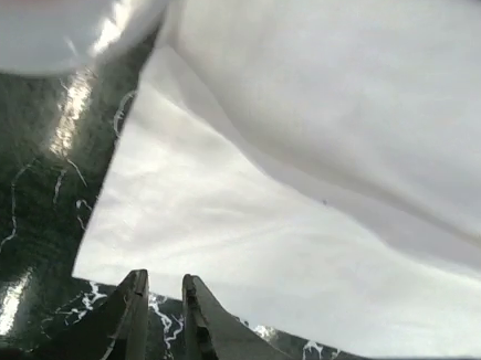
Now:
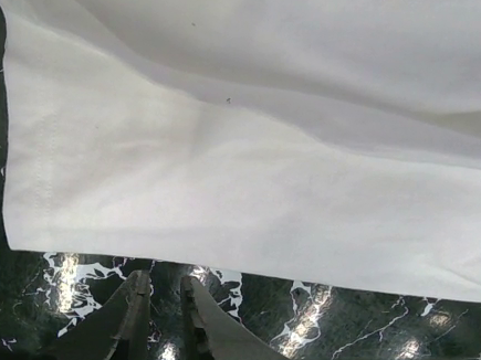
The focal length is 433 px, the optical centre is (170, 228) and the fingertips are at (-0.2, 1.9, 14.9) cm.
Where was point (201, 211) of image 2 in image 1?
[255, 274]
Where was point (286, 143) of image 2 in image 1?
[349, 235]
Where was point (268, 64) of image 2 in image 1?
[351, 170]
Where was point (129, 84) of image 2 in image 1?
[232, 163]
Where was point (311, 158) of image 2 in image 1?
[364, 249]
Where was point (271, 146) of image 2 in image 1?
[336, 235]
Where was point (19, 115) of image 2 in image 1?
[122, 166]
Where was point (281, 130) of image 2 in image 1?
[348, 225]
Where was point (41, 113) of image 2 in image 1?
[143, 169]
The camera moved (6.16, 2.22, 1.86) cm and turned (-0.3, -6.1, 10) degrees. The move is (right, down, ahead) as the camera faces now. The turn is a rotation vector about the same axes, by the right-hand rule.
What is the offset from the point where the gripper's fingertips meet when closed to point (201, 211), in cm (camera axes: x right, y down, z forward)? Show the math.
In image 1: (255, 274)
Lens distortion: small
Corrected for the turn = (255, 274) rotated by (0.3, 6.1, -10) degrees = (311, 253)
Disparity in x = 311 - 201 = 110 px
Pixels from centre = 311 - 170 = 141 px
Depth = (focal length * move right - pixels from centre * move ahead) / disparity = (433 * 6.16 - 141 * 1.86) / 110 = (2667.28 - 262.26) / 110 = 2405.02 / 110 = 21.9 cm
Right of the camera = (x - centre x) * depth / focal length = (201 - 170) * 21.9 / 433 = 1.6 cm
Down from the camera = (y - centre y) * depth / focal length = (211 - 228) * 21.9 / 433 = -0.9 cm
Offset = (right, down, depth) - fingertips = (1.6, -0.9, 21.9) - (-0.2, 1.9, 14.9) = (1.8, -2.8, 7.0) cm
Is that point where the fingertips would close? no
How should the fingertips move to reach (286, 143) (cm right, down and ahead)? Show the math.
In image 1: (349, 235)
Lens distortion: small
Corrected for the turn = (349, 235) rotated by (0.3, 6.1, -10) degrees = (404, 196)
Disparity in x = 404 - 286 = 118 px
Pixels from centre = 404 - 170 = 234 px
Depth = (focal length * move right - pixels from centre * move ahead) / disparity = (433 * 6.16 - 234 * 1.86) / 118 = (2667.28 - 435.24) / 118 = 2232.04 / 118 = 18.9 cm
Right of the camera = (x - centre x) * depth / focal length = (286 - 170) * 18.9 / 433 = 5.1 cm
Down from the camera = (y - centre y) * depth / focal length = (143 - 228) * 18.9 / 433 = -3.7 cm
Offset = (right, down, depth) - fingertips = (5.1, -3.7, 18.9) - (-0.2, 1.9, 14.9) = (5.3, -5.6, 4.0) cm
Is that point where the fingertips would close? no
